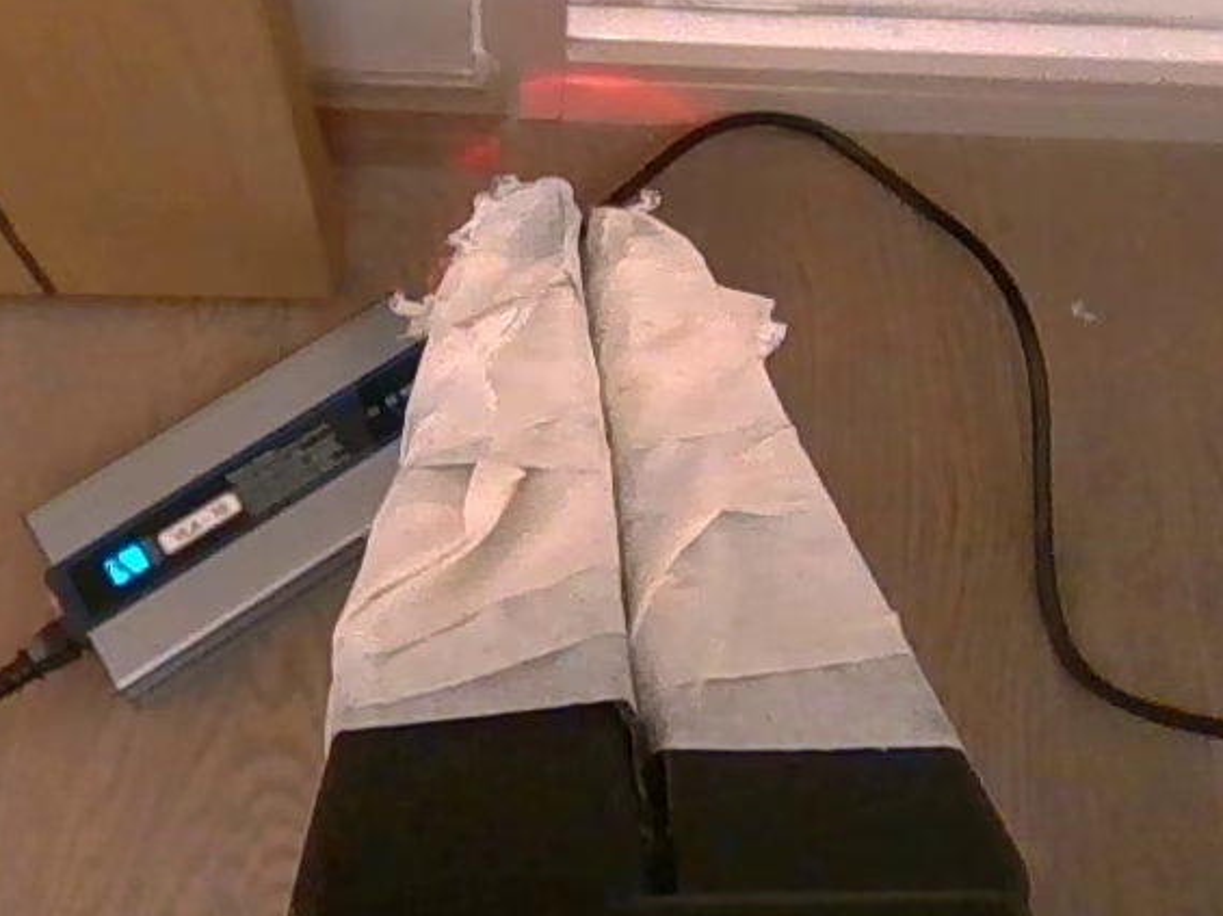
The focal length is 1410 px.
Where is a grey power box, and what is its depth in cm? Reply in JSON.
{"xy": [224, 516], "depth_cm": 69.7}
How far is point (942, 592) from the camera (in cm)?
71.9
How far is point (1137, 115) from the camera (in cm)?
80.6
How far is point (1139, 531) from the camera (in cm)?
72.8
